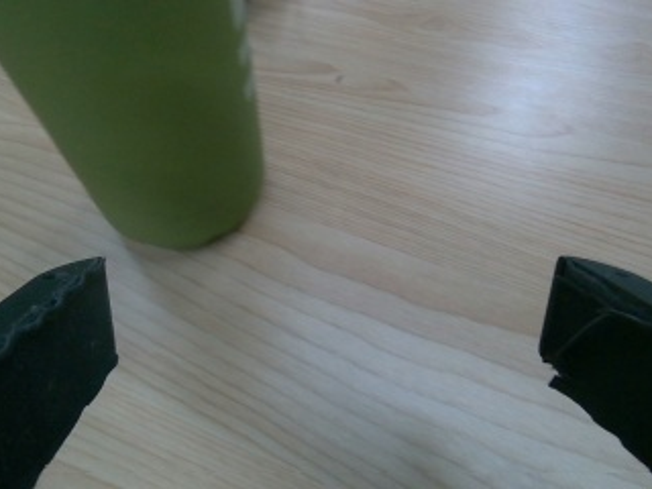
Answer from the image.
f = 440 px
**Could you estimate how much farther the surface at (x=451, y=47) is from the camera than the surface at (x=237, y=111)? In m, please.**
0.109 m

**Could you estimate how much farther the surface at (x=212, y=284) is from the camera than the surface at (x=536, y=451)? In m, please.**
0.027 m

**Could you estimate how much farther the surface at (x=471, y=129) is from the camera than the surface at (x=186, y=182)? In m, please.**
0.071 m

**What's the camera depth reading for the surface at (x=510, y=206)? In m, please.**
0.189 m

**If you stretched a string from the surface at (x=212, y=284) straight to the surface at (x=536, y=451), how long would it be? In m, please.**
0.121 m

